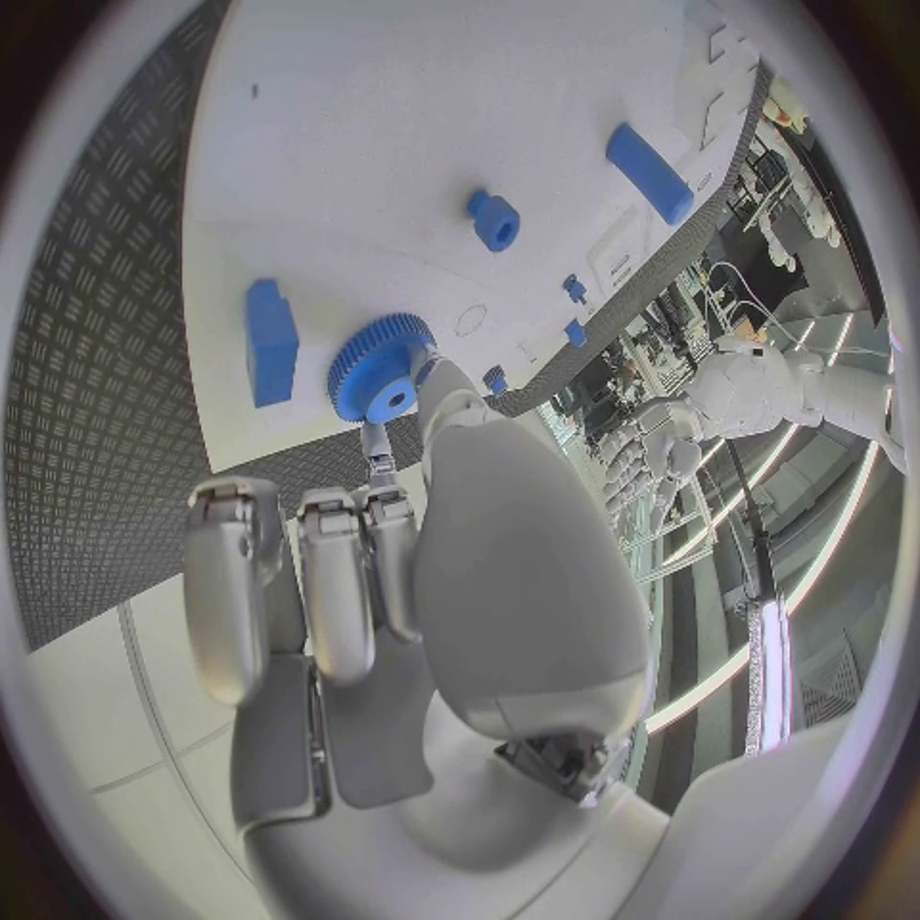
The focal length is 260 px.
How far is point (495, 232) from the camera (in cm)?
6.4
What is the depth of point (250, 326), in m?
0.052
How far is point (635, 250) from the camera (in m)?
0.185
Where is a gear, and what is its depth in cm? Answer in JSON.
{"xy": [382, 370], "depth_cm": 11.4}
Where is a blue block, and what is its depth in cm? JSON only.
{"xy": [271, 344], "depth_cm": 5.2}
